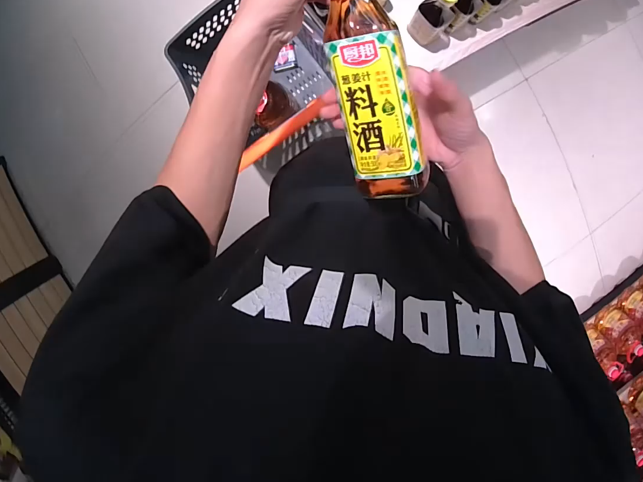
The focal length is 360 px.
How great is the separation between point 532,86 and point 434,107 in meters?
1.309

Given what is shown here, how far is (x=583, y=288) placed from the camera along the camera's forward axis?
56.08 inches

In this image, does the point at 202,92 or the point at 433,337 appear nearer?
the point at 433,337

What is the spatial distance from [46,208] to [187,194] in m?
1.741

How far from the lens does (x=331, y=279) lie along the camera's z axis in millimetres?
242

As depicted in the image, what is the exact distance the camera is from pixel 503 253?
0.361 m

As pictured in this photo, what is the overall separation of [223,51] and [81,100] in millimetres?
1630

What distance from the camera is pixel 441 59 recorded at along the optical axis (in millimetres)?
676

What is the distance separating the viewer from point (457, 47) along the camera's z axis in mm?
672

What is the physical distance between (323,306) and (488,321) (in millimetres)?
132

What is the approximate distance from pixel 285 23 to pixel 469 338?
0.932 feet

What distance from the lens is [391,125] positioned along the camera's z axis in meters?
0.273

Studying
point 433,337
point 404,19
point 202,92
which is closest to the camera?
point 433,337

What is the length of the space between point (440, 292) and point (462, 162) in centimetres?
15.1

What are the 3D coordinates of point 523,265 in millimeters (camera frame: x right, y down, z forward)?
(226, 28, 357)

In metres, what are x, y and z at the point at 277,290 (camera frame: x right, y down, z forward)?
(-0.027, 0.031, 0.223)

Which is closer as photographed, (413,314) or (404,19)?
(413,314)

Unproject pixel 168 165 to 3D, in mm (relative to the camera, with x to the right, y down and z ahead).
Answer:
(-146, -73, 318)

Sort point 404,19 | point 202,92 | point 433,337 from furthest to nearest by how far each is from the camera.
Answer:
point 404,19 → point 202,92 → point 433,337

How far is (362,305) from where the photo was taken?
0.719 feet

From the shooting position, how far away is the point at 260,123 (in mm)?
1098

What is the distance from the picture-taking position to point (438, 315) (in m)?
0.248

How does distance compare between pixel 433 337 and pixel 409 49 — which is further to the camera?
pixel 409 49
